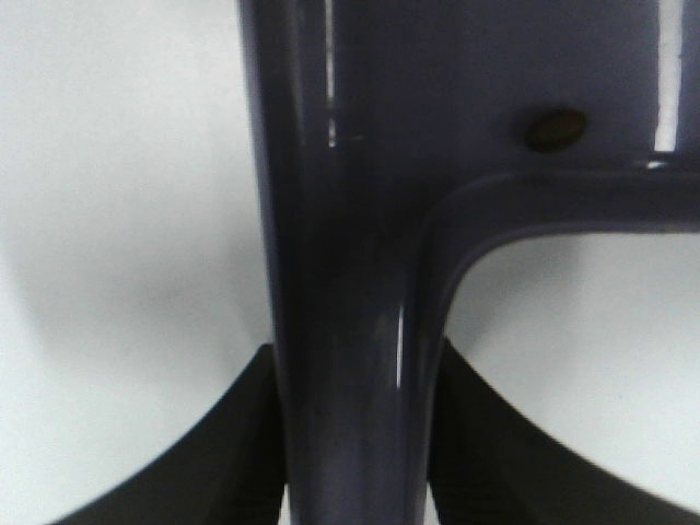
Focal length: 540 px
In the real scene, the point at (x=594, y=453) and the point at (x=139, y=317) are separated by 110 mm, point to point.
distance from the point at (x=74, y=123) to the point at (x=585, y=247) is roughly 100 mm
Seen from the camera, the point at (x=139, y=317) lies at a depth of 116 mm.
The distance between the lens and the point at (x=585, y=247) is 109 mm.
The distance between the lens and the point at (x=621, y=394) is 123 mm.
